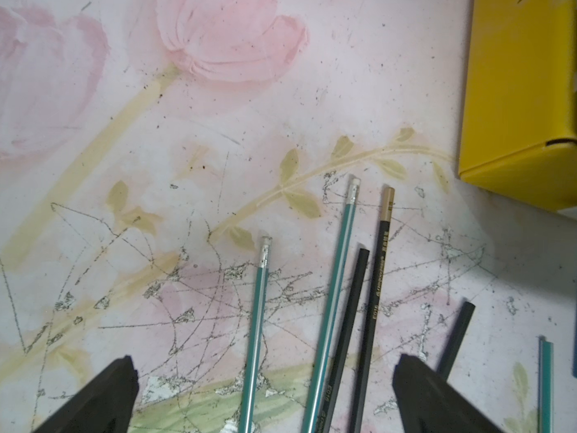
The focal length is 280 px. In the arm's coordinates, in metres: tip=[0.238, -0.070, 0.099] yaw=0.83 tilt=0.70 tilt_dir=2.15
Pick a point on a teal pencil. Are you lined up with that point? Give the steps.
Teal pencil: at (333, 299)
Where the gripper would land if lowered straight down: (238, 329)
Error right in the picture: about 0.062 m
Error up in the picture: about 0.016 m
Picture right, in the arm's axes = (cos(yaw), sin(yaw)) = (cos(0.83), sin(0.83)) = (0.675, 0.738)
Picture up, in the arm's axes = (-sin(yaw), cos(yaw)) = (-0.738, 0.675)
Move = error right * picture right + error up * picture up = 0.062 * (0.675, 0.738) + 0.016 * (-0.738, 0.675) = (0.030, 0.057) m
New position = tip + move = (0.238, -0.070) + (0.030, 0.057) = (0.268, -0.013) m
Length of the move = sqrt(0.030^2 + 0.057^2) = 0.064 m
Lined up (within 0.02 m)? 0.064 >= 0.02, so no
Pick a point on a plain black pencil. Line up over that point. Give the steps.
Plain black pencil: at (467, 310)
Where the gripper would land if lowered straight down: (238, 329)
Error right in the picture: about 0.169 m
Error up in the picture: about 0.007 m
Picture right, in the arm's axes = (cos(yaw), sin(yaw)) = (cos(0.83), sin(0.83)) = (0.675, 0.738)
Picture up, in the arm's axes = (-sin(yaw), cos(yaw)) = (-0.738, 0.675)
Move = error right * picture right + error up * picture up = 0.169 * (0.675, 0.738) + 0.007 * (-0.738, 0.675) = (0.109, 0.129) m
New position = tip + move = (0.238, -0.070) + (0.109, 0.129) = (0.347, 0.059) m
Length of the move = sqrt(0.109^2 + 0.129^2) = 0.169 m
Lined up to begin with (within 0.02 m)? 0.169 >= 0.02, so no
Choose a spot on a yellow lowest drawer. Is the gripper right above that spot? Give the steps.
Yellow lowest drawer: at (522, 147)
Where the gripper would land if lowered straight down: (238, 329)
Error right in the picture: about 0.170 m
Error up in the picture: about 0.105 m
Picture right, in the arm's axes = (cos(yaw), sin(yaw)) = (cos(0.83), sin(0.83)) = (0.675, 0.738)
Picture up, in the arm's axes = (-sin(yaw), cos(yaw)) = (-0.738, 0.675)
Move = error right * picture right + error up * picture up = 0.170 * (0.675, 0.738) + 0.105 * (-0.738, 0.675) = (0.037, 0.196) m
New position = tip + move = (0.238, -0.070) + (0.037, 0.196) = (0.275, 0.126) m
Length of the move = sqrt(0.037^2 + 0.196^2) = 0.199 m
Lined up (within 0.02 m)? 0.199 >= 0.02, so no
